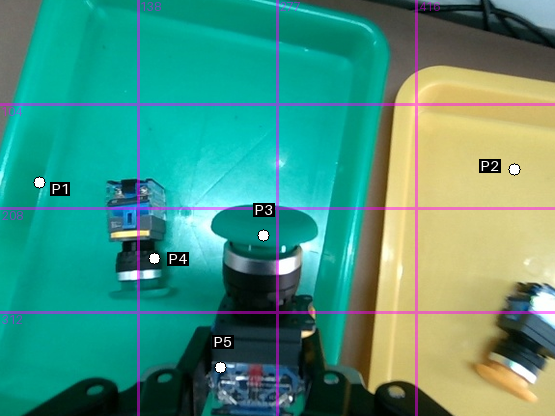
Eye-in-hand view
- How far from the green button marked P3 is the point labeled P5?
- 0.052 m
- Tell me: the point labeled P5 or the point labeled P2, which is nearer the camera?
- the point labeled P5
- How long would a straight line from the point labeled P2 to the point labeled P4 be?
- 0.286 m
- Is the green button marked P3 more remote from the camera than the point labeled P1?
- no
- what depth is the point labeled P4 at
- 0.253 m
